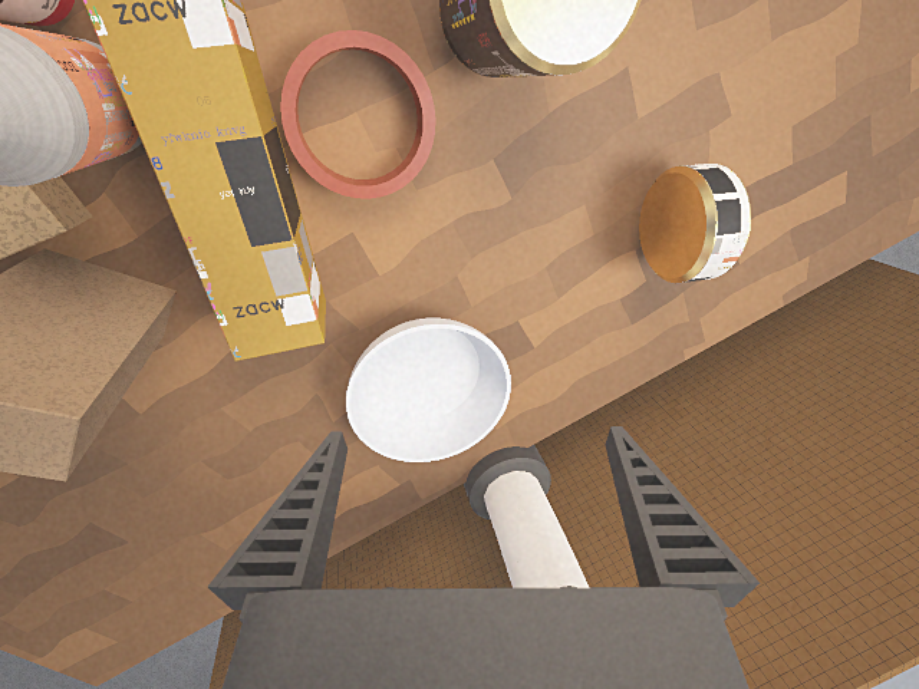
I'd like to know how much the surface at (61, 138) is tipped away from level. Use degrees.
58

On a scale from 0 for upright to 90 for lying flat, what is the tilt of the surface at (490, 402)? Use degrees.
18

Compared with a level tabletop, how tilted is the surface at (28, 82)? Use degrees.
58

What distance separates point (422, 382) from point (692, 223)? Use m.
0.243

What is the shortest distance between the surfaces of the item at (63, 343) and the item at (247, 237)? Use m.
0.042

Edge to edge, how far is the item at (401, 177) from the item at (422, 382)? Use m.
0.093

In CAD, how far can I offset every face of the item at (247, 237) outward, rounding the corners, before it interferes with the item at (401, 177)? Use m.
0.006

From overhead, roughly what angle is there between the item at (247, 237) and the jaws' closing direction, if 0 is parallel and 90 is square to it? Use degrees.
86

